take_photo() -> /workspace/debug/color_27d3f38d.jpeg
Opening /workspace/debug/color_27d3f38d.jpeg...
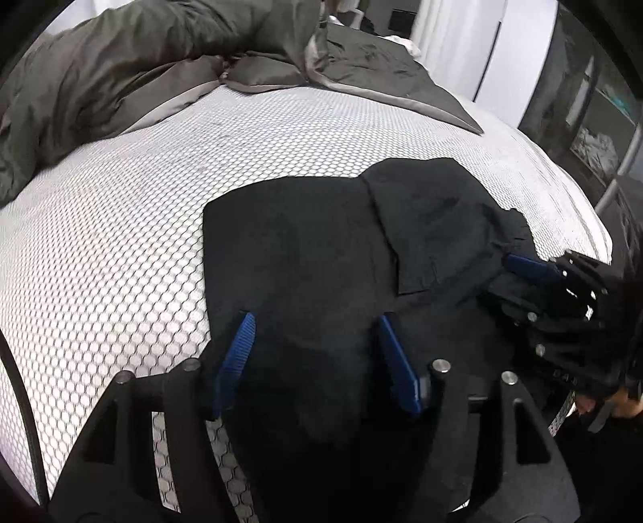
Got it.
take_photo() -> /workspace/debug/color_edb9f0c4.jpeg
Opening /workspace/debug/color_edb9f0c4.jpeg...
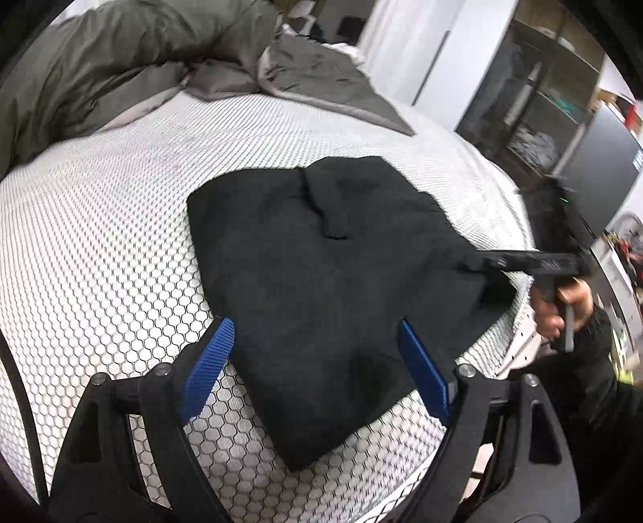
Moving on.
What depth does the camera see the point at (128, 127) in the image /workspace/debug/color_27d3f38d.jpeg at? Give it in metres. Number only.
0.296
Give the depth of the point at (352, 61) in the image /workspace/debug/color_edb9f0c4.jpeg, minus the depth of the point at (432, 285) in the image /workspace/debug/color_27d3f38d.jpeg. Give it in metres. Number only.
0.678
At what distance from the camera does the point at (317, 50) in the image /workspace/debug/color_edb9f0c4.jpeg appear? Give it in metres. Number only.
0.722
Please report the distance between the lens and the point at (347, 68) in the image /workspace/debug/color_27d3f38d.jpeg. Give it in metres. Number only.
0.448
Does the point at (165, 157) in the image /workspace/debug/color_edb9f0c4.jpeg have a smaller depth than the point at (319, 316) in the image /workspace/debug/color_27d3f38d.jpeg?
No
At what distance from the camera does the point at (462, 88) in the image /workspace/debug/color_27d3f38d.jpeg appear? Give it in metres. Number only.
1.414
